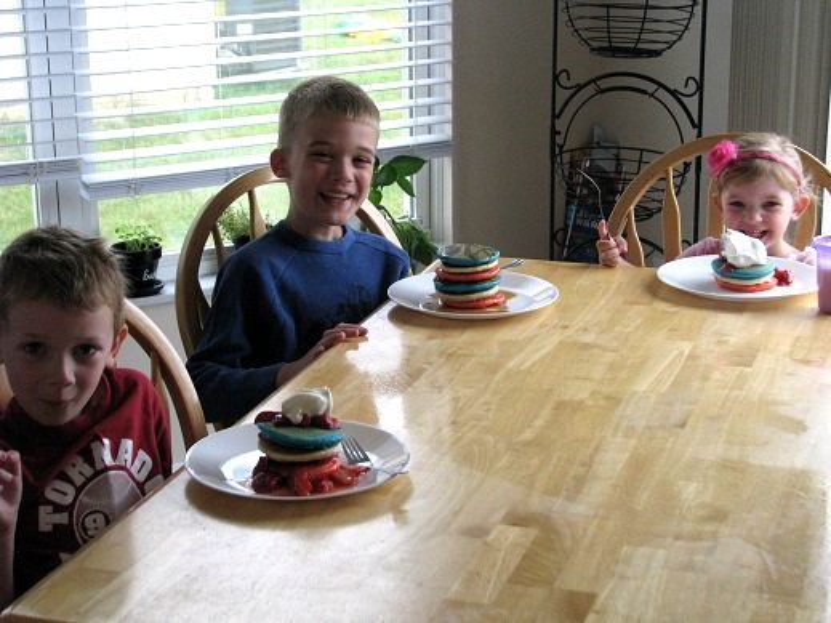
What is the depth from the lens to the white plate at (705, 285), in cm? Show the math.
Edge pixels: (655, 274), (816, 281)
Real span across the line of sight ≈ 27.0 cm
Span in the image = √((816 − 655)² + (281 − 274)²) = 161 px
Focal length ≈ 1420 px
Distance from the camera = focal length × real span ÷ span in the image = 1420 × 27.0 ÷ 161 = 238.1 cm
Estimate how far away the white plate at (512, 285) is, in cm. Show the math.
Edge pixels: (388, 295), (559, 293)
Real span across the line of sight ≈ 27.9 cm
Span in the image = √((559 − 388)² + (295 − 293)²) = 171 px
Distance from the camera = focal length × real span ÷ span in the image = 1420 × 27.9 ÷ 171 = 231.7 cm
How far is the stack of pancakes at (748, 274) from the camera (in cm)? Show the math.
Edge pixels: (712, 271), (775, 275)
Real span across the line of sight ≈ 10.3 cm
Span in the image = √((775 − 712)² + (275 − 271)²) = 63 px
Distance from the camera = focal length × real span ÷ span in the image = 1420 × 10.3 ÷ 63 = 232.2 cm
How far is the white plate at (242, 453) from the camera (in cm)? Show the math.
Edge pixels: (183, 465), (405, 458)
Real span across the line of sight ≈ 24.6 cm
Span in the image = √((405 − 183)² + (465 − 458)²) = 222 px
Distance from the camera = focal length × real span ÷ span in the image = 1420 × 24.6 ÷ 222 = 157.4 cm
